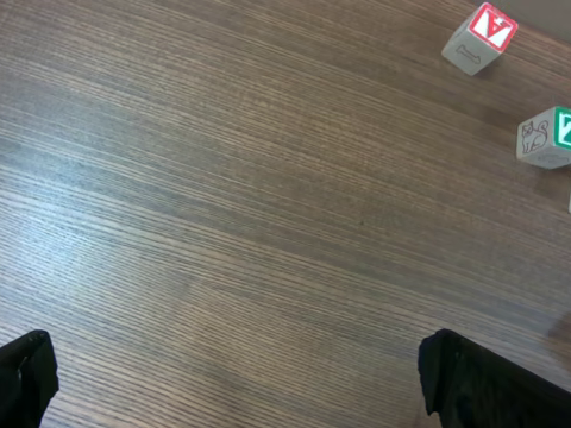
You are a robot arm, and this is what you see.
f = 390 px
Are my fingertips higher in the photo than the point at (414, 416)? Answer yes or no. yes
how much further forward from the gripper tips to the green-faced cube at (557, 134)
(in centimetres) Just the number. 18.2
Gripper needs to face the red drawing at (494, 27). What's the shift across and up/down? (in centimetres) right 17.3, up 7.2
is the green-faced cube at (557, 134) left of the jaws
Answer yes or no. no
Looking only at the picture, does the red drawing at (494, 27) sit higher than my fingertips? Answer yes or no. yes
